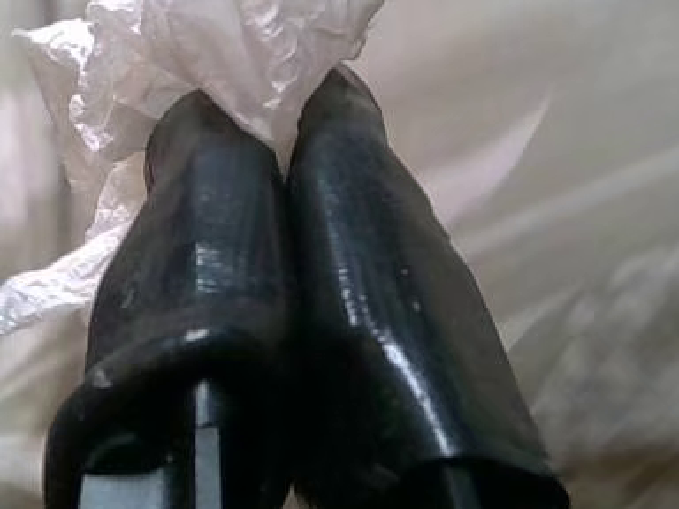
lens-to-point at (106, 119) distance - 3.7 inches.
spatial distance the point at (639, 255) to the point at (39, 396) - 6.1 inches.
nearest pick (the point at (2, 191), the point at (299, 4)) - The point at (299, 4).
